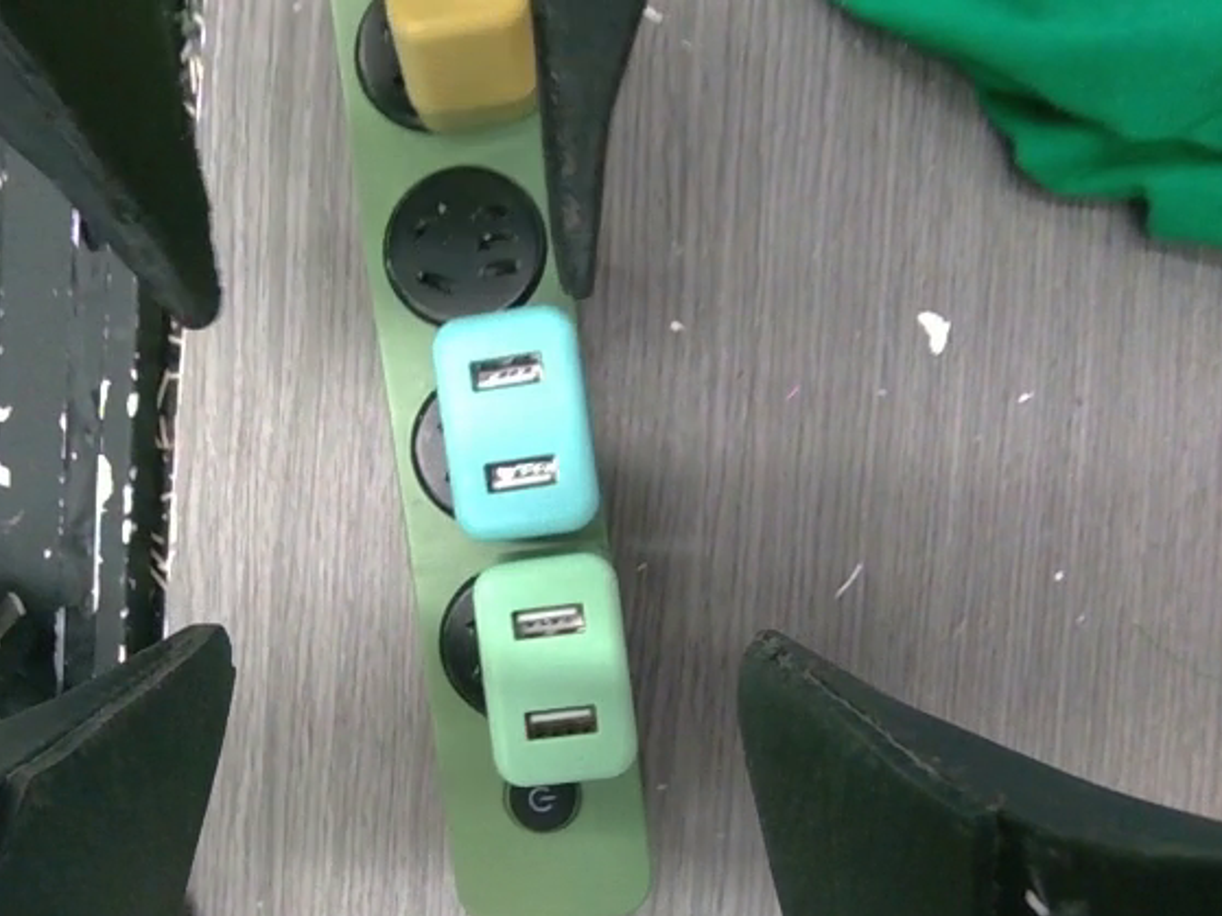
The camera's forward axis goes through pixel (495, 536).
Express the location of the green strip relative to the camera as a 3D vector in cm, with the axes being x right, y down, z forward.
[1.9, 7.4, 21.4]
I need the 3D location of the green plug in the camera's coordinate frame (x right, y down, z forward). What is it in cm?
[1.1, 2.3, 16.5]
